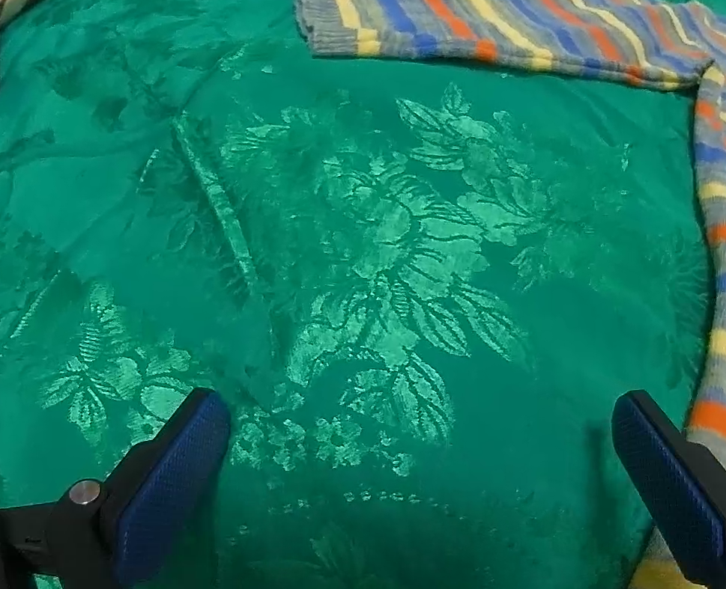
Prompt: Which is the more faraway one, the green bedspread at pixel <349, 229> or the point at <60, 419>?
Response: The green bedspread at pixel <349, 229>.

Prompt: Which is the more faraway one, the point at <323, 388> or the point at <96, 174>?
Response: The point at <96, 174>.

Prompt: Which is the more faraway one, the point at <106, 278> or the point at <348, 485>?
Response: The point at <106, 278>.

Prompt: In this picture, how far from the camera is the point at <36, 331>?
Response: 12.6 centimeters.

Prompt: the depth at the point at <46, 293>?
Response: 13.3 centimeters.

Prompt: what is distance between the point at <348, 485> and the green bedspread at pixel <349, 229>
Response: 8.1 centimeters.

